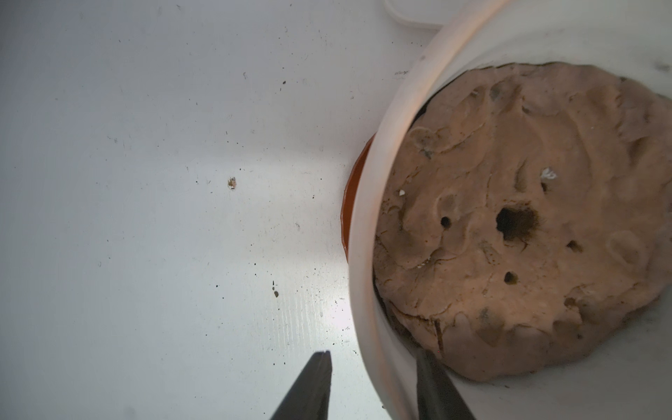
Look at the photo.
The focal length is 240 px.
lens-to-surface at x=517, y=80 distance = 4.4 inches
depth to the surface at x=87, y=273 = 9.6 inches
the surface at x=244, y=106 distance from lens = 8.6 inches
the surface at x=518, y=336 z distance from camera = 5.0 inches
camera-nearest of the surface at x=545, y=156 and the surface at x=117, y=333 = the surface at x=545, y=156
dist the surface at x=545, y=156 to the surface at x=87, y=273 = 15.7 inches
